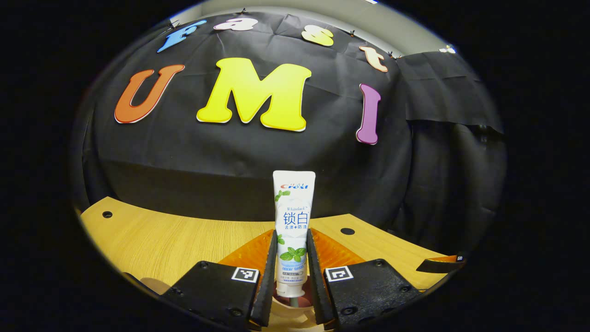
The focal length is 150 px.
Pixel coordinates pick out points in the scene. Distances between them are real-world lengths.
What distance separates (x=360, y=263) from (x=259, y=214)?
41.4cm

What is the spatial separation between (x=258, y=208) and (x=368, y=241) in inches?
14.39

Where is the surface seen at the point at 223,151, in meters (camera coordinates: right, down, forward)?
(-0.190, -0.059, 0.367)

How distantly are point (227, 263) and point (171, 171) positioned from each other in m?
0.384

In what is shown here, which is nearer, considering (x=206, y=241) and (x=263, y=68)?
(x=206, y=241)

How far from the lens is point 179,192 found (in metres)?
0.325

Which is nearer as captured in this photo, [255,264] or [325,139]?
[255,264]

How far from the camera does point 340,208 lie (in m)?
0.540

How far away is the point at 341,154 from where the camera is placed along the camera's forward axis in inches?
20.03

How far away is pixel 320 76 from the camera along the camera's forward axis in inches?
17.91

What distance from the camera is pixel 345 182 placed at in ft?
1.735

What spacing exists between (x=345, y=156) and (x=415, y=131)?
567mm

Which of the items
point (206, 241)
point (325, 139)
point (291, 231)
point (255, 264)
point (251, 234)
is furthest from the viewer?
point (325, 139)

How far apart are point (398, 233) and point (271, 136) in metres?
0.887

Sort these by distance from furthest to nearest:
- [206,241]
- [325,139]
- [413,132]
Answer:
[413,132] → [325,139] → [206,241]

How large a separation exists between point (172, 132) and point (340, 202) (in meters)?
0.630

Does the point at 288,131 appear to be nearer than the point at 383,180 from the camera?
Yes

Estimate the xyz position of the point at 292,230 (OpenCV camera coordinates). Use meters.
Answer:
(-0.001, 0.060, 0.120)

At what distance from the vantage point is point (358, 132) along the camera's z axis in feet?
1.692

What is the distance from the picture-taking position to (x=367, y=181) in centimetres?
55.4

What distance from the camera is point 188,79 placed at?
0.951 feet

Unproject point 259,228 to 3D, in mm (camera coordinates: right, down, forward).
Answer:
(-104, 198, 407)

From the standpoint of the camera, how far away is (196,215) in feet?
1.164
